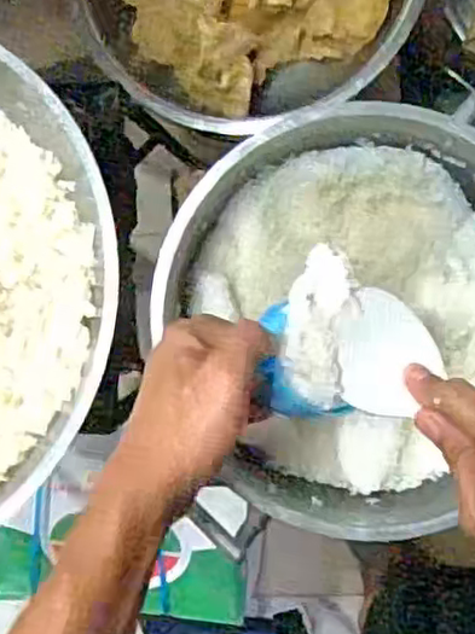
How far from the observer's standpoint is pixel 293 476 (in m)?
0.675

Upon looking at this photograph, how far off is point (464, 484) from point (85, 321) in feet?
1.161

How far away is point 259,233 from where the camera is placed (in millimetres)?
676

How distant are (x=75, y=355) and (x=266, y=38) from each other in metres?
0.472

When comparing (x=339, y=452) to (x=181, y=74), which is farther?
(x=181, y=74)

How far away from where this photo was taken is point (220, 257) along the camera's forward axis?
0.659 m

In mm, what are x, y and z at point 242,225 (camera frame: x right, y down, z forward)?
(4, -78, 663)

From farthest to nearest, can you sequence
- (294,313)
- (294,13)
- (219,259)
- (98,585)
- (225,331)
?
(294,13) → (219,259) → (294,313) → (225,331) → (98,585)

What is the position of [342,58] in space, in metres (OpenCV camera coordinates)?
(0.131, -0.322, 0.955)

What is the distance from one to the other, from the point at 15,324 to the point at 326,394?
317 millimetres

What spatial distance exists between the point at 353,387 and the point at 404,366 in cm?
3.6

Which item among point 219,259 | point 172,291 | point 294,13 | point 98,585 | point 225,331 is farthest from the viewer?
point 294,13

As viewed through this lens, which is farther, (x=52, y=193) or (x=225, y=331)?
(x=52, y=193)

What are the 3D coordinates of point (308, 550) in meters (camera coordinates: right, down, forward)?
(0.119, 0.386, 1.340)

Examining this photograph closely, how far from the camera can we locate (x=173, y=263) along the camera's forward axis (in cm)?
58.3

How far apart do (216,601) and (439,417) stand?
857mm

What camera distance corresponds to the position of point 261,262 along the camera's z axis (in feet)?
2.245

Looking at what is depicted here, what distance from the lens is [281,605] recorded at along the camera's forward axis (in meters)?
1.333

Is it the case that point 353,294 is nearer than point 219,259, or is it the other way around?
point 353,294

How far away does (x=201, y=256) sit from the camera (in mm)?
651

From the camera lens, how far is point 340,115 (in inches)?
23.40

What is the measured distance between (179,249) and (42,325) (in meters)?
0.157

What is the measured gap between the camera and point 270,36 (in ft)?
2.987
